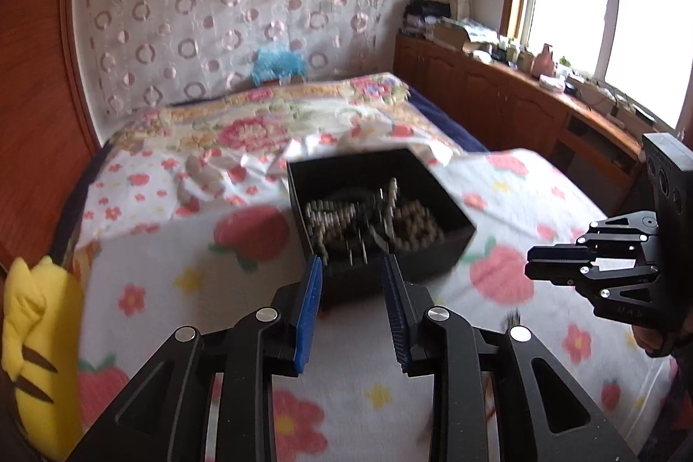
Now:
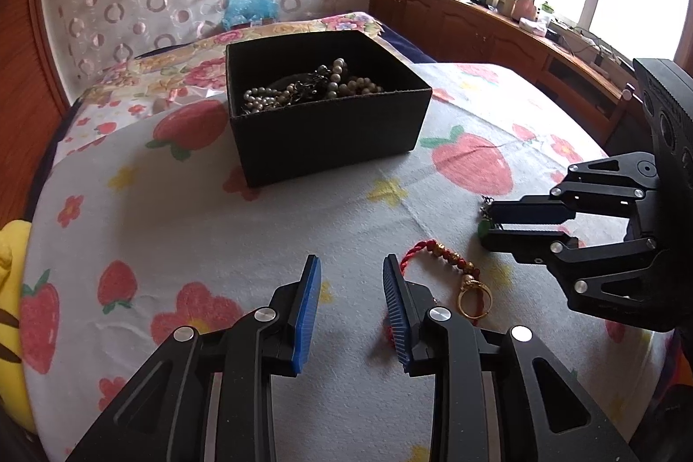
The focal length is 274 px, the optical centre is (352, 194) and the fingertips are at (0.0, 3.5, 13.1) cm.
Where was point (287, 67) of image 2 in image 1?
[345, 183]
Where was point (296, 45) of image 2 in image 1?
[353, 163]
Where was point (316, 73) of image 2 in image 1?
[373, 197]
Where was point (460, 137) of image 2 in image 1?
[492, 250]
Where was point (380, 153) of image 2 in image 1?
[429, 276]
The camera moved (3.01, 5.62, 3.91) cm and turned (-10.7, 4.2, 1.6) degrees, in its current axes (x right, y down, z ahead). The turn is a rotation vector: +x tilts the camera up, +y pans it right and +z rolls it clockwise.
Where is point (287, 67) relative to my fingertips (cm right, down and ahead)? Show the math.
Match in image 1: (345, 183)
Lens distortion: too large to triangulate
Estimated depth ≈ 23.1 cm
Right of the camera ≈ -6.1 cm
Down from the camera ≈ -11.8 cm
From the fingertips = (right, down, depth) − fingertips = (-6.1, -11.8, 23.1) − (0.0, 3.5, 13.1) = (-6.1, -15.3, 10.0) cm
Between the fingers? no
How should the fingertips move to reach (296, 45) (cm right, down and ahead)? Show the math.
Match in image 1: (353, 163)
Lens distortion: too large to triangulate
Estimated depth ≈ 22.1 cm
Right of the camera ≈ -5.1 cm
Down from the camera ≈ -13.7 cm
From the fingertips = (right, down, depth) − fingertips = (-5.1, -13.7, 22.1) − (0.0, 3.5, 13.1) = (-5.1, -17.2, 9.0) cm
Between the fingers? no
